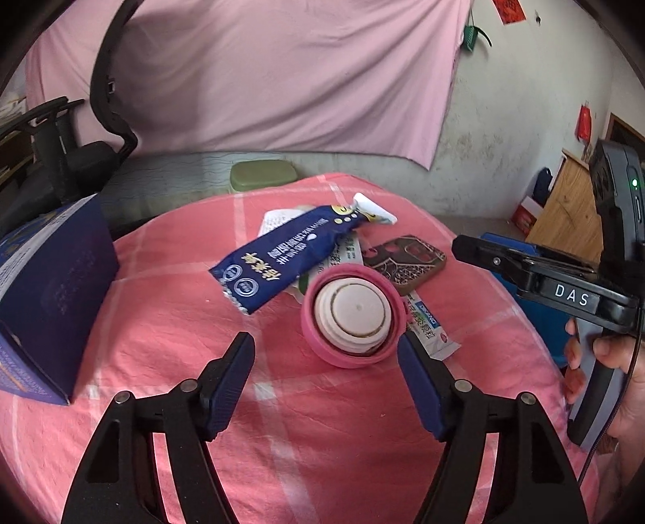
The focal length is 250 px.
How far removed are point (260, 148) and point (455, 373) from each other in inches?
38.21

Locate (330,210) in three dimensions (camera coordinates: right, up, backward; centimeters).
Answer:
(0.5, 4.4, -17.5)

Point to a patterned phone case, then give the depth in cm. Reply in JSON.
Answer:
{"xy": [407, 262], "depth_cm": 19.4}

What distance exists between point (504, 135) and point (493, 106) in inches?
9.91

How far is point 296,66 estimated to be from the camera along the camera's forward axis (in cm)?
65.3

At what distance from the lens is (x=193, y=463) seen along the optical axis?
38 millimetres

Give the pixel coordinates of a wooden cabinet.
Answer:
[564, 210]

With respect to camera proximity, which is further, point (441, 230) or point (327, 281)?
point (441, 230)

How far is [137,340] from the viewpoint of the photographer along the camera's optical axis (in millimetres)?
115

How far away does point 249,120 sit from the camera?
759 mm

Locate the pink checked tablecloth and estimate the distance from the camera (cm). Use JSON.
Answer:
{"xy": [169, 331], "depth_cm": 12.5}

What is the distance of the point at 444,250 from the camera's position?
227mm

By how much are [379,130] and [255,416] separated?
1108 millimetres

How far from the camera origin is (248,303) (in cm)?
11.9

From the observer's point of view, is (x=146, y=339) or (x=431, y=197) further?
(x=431, y=197)

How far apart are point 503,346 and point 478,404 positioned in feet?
0.40

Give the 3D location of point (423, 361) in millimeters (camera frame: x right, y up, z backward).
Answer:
(36, -33, -82)

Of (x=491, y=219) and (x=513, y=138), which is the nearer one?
(x=513, y=138)

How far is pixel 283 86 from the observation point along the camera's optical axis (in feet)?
2.29

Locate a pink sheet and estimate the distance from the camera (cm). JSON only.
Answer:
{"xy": [250, 73], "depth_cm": 63.0}

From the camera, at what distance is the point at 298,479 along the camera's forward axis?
7.9 centimetres

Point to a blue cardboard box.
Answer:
[44,290]

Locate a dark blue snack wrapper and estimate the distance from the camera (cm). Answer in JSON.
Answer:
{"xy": [282, 258], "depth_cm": 14.3}
